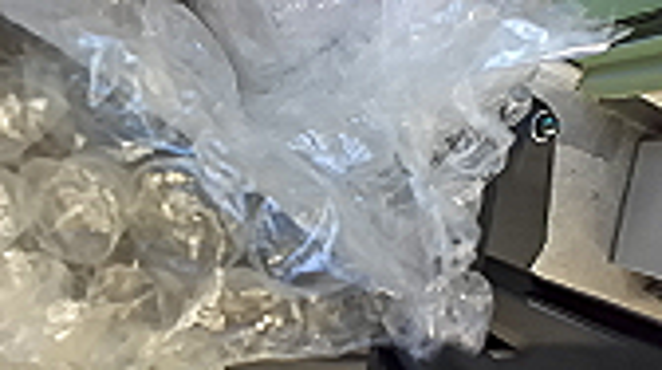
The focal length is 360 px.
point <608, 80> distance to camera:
0.97 m
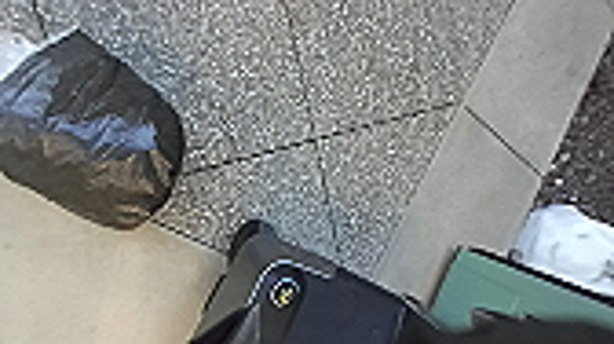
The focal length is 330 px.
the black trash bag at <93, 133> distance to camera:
0.54 m
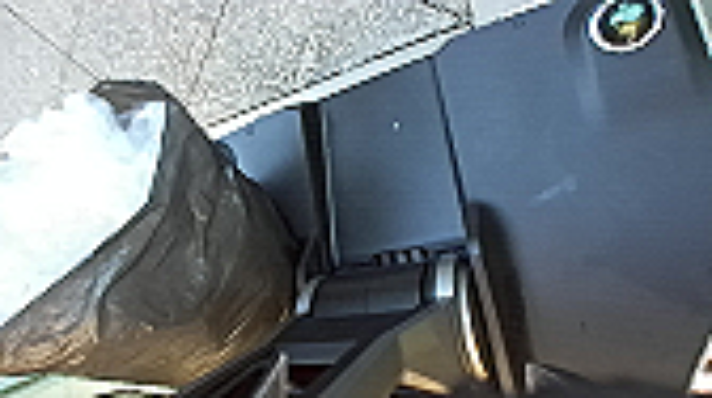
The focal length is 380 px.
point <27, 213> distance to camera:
0.32 m
